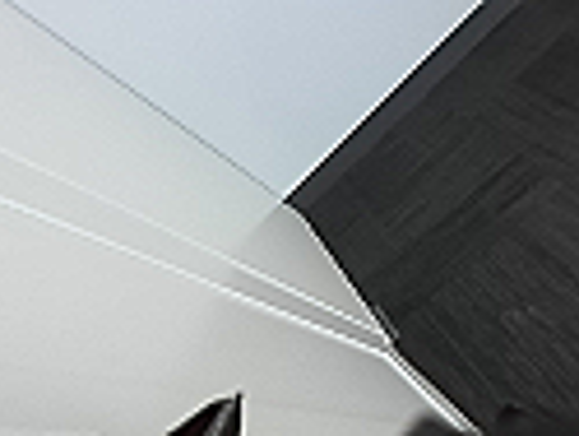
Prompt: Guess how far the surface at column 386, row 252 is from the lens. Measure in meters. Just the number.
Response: 1.101

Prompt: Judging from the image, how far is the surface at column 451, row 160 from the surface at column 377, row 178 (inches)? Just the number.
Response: 8.8

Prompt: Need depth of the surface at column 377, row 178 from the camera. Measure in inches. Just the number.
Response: 48.3

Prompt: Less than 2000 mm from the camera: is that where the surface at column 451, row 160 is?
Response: Yes

